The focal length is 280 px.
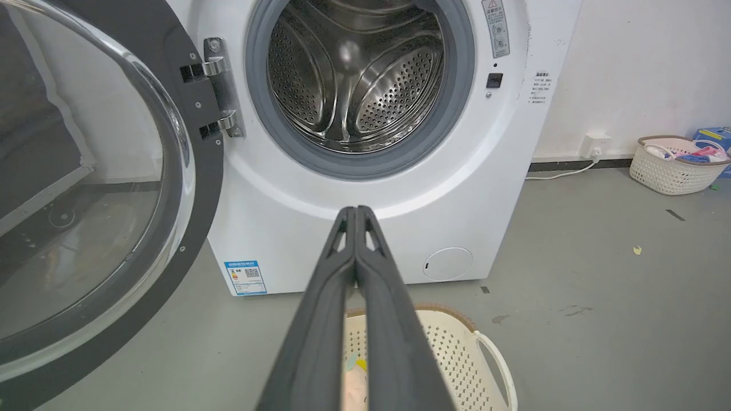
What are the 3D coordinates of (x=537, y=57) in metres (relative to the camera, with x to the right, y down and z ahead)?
(0.257, -0.207, 0.395)

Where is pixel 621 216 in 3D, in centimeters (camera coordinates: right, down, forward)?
(87.8, 5.6, 90.1)

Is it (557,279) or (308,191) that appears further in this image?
(557,279)

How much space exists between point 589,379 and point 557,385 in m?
0.07

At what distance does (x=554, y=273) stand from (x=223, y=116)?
0.84 metres

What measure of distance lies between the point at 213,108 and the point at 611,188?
4.419ft

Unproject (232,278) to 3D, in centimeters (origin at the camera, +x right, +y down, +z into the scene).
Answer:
(-28.0, 17.4, 60.4)

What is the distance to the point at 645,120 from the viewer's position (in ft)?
3.45

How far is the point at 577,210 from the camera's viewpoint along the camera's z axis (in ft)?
3.05

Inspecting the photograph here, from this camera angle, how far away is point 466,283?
698 millimetres

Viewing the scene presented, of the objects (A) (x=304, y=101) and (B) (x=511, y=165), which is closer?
(B) (x=511, y=165)

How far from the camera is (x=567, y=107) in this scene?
1007 millimetres

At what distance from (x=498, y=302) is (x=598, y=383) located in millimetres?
225

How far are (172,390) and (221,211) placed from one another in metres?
0.35

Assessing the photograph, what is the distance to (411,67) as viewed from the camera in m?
0.74

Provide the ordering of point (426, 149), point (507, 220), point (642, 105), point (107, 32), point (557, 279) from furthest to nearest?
1. point (642, 105)
2. point (557, 279)
3. point (507, 220)
4. point (426, 149)
5. point (107, 32)

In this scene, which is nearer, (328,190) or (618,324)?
(328,190)

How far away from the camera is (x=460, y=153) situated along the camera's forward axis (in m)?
0.49

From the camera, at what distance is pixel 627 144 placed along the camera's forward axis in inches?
43.64

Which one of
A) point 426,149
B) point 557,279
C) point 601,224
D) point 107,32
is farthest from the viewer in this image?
point 601,224

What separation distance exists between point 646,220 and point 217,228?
4.175 ft

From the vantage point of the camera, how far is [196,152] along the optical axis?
36.0 centimetres

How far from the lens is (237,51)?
0.39 m
